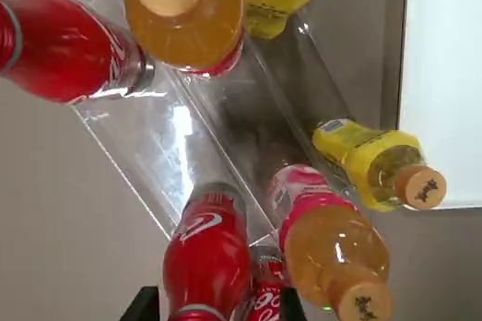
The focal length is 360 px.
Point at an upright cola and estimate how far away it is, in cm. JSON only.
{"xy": [205, 266], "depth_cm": 17.9}
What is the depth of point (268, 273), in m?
0.275
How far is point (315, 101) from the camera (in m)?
0.445
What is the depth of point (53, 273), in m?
0.495
